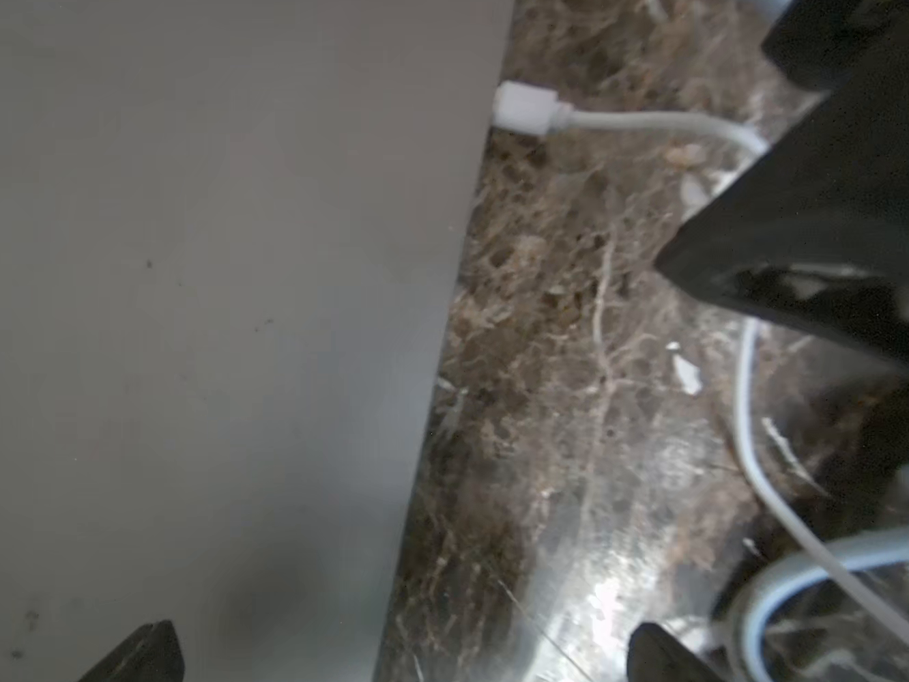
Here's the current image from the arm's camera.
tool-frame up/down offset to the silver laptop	Up: 7.3 cm
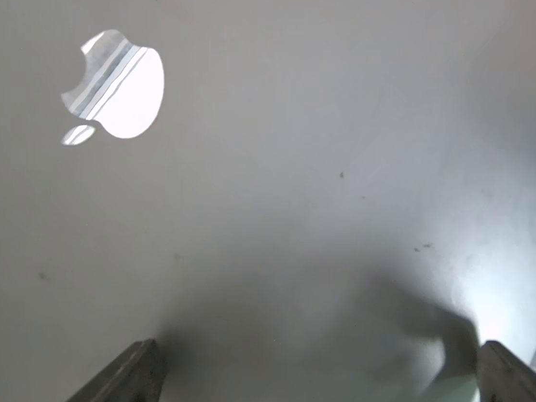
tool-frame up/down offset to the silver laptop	Up: 5.7 cm
